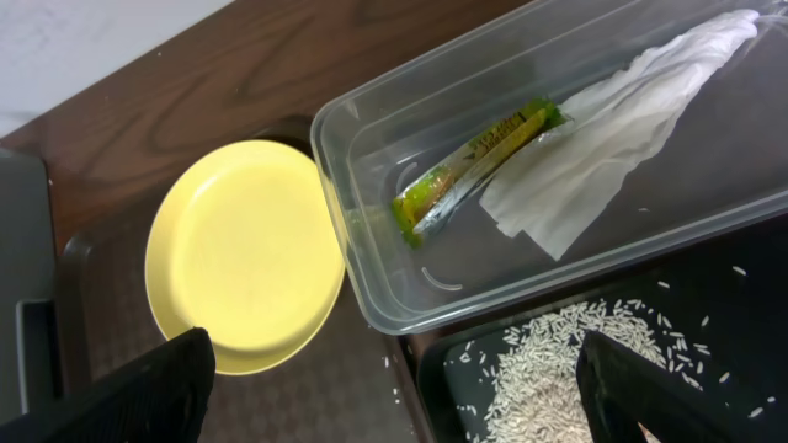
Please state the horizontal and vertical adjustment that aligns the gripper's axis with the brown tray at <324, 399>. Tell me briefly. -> 5.0 cm to the left and 17.2 cm down.
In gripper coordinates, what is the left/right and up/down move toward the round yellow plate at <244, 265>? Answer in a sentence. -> It's 12.3 cm to the left and 10.2 cm down.
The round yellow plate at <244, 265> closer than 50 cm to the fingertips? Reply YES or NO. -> YES.
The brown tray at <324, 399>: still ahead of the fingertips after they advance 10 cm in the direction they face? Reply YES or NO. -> YES.
